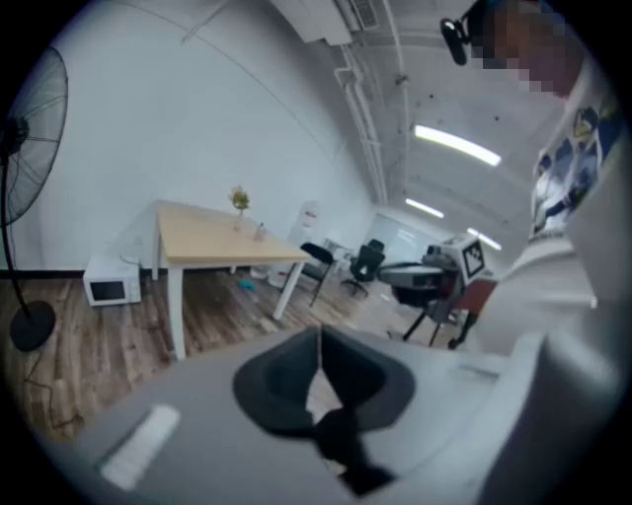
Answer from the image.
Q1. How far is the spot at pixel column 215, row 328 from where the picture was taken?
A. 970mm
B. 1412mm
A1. A

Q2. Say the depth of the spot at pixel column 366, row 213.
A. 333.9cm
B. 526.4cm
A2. B

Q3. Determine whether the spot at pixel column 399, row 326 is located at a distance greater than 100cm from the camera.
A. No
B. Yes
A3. B

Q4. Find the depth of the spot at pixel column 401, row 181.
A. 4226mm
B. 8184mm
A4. A

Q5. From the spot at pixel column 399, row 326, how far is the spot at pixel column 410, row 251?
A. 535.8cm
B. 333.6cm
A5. B

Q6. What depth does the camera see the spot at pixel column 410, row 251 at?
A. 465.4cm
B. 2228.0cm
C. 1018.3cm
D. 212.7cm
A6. A

